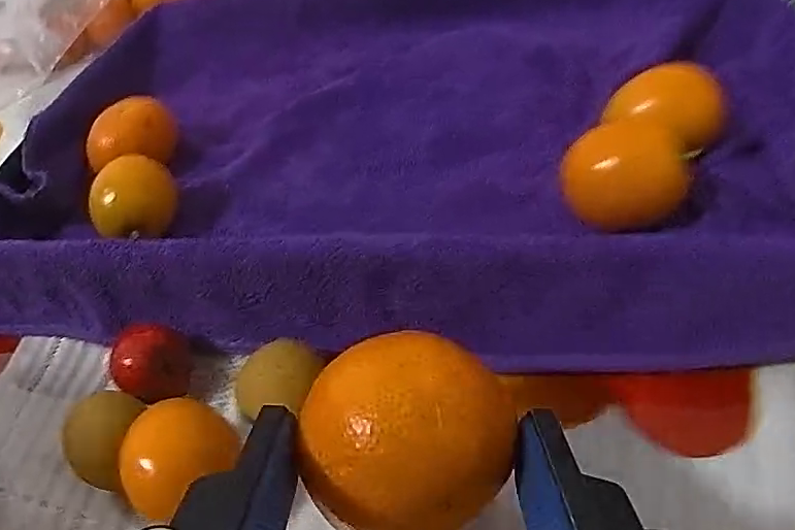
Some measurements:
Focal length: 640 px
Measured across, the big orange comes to 1.4 inches.
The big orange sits 3.8 inches from the camera.
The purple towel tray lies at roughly 5.8 inches from the camera.
